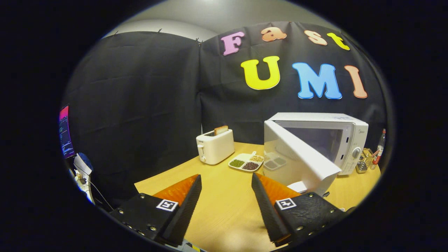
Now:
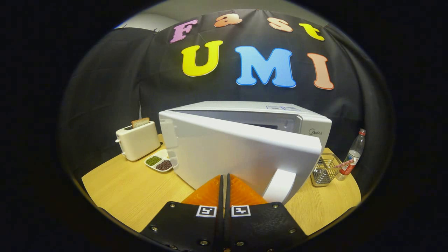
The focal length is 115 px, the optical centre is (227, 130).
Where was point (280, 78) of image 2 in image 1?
[330, 91]
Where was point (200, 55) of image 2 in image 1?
[261, 70]
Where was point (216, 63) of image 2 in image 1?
[279, 78]
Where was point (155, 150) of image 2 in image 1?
[232, 154]
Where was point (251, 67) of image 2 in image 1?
[308, 82]
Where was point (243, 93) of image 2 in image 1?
[302, 105]
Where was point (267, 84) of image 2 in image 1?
[321, 97]
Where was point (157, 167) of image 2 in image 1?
[244, 168]
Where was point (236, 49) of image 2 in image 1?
[293, 65]
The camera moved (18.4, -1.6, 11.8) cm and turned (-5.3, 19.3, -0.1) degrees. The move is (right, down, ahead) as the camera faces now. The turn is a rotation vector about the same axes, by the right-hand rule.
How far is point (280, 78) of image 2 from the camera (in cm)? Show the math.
Same point in image 1: (330, 91)
Lens distortion: too large to triangulate
Depth by eye ≈ 49.7 cm
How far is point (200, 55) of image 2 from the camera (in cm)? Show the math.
Same point in image 1: (261, 70)
Lens distortion: too large to triangulate
Depth by eye ≈ 56.2 cm
